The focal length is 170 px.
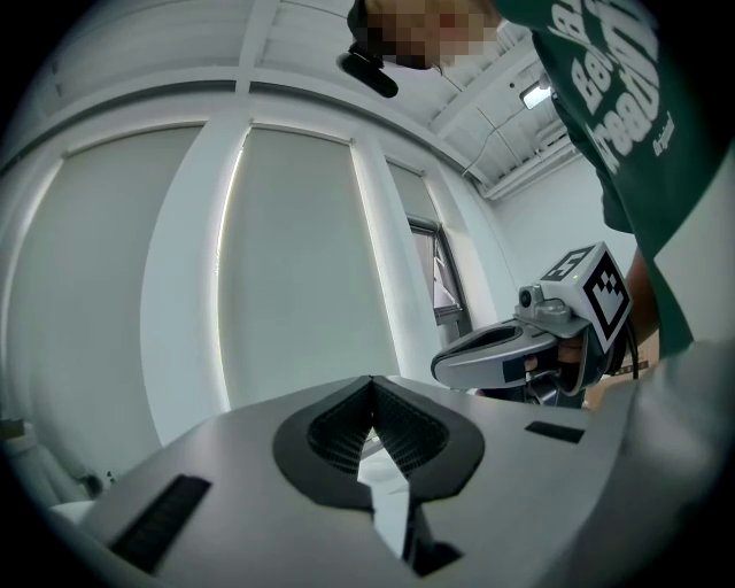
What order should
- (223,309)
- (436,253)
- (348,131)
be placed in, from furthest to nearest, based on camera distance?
(436,253)
(348,131)
(223,309)

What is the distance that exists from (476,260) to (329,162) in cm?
130.6

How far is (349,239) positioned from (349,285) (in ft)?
0.85

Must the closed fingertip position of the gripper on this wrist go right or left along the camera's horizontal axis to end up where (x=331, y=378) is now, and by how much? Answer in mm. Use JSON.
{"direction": "left", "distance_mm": 161}

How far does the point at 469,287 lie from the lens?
51.81 inches

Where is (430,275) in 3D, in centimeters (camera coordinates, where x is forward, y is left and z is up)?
(151.4, -55.3, 16.2)

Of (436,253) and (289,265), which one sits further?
(436,253)

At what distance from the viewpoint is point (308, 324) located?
681 mm

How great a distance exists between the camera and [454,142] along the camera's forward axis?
4.858 ft

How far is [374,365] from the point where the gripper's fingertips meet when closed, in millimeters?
714

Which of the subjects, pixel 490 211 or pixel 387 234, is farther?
pixel 490 211

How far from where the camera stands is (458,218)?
1341 millimetres

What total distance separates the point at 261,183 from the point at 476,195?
2313 mm

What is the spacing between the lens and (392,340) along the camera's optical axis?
842 millimetres

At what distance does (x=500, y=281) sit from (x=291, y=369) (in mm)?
1697

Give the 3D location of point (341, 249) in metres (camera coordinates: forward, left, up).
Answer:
(0.853, 0.137, 0.218)

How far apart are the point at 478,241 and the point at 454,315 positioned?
26.56 inches

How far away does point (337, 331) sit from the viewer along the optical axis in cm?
73.1

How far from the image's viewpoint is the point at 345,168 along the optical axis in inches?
41.26

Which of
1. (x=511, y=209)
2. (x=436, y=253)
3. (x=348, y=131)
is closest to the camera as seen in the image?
(x=348, y=131)

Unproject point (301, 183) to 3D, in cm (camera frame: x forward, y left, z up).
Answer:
(84.4, 37.8, 61.7)

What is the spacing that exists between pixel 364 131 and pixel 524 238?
8.020 feet

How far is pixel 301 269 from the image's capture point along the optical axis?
0.73 m

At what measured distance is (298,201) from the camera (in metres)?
0.81

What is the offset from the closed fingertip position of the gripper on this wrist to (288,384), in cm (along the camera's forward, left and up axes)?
(46.8, 31.0, -29.2)

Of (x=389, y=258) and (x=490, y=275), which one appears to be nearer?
(x=389, y=258)

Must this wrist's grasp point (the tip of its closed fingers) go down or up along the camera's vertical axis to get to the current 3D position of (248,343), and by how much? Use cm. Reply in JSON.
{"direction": "down", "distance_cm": 13.5}
